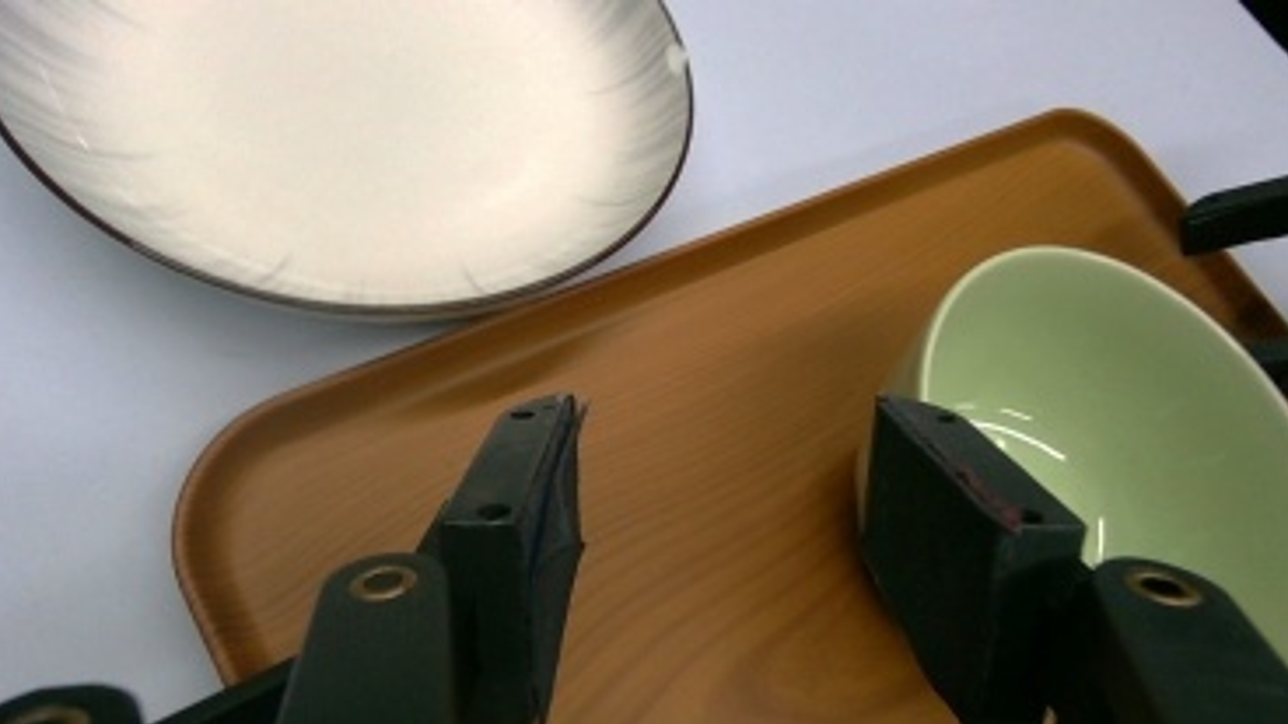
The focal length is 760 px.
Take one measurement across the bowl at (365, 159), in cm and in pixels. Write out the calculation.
Real size ≈ 15.8 cm
Opposite edges: (22, 159), (680, 159)
Apparent size = 680 − 22 = 658 px
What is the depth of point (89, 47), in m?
0.199
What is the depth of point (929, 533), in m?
0.087
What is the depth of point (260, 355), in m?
0.192
